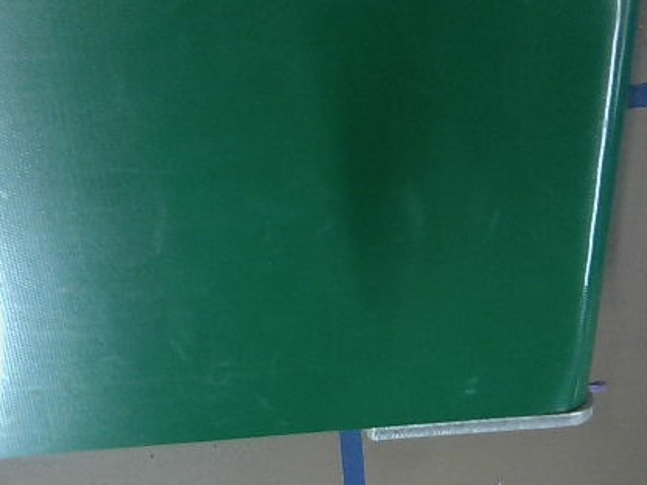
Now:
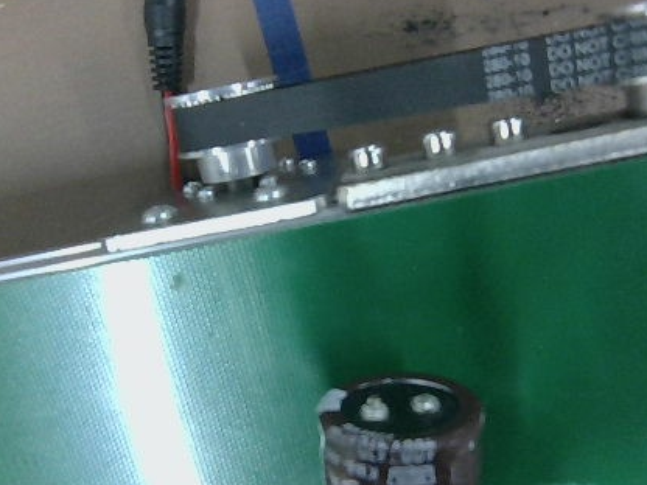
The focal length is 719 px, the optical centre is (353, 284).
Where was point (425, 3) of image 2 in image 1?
out of view
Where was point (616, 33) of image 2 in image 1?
out of view
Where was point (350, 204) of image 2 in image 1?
out of view
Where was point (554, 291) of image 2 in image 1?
[500, 26]
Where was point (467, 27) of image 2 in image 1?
out of view
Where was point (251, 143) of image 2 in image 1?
out of view
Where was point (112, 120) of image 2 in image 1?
out of view
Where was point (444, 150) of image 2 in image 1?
out of view
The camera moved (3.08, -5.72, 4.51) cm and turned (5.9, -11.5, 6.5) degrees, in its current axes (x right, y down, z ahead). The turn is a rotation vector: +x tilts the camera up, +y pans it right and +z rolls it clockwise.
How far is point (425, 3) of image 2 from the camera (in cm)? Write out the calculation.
Match in image 1: out of view, so can't triangulate
Estimated depth ≈ 19.4 cm
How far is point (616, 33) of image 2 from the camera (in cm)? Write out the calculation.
Match in image 1: out of view, so can't triangulate
Estimated depth ≈ 13.5 cm
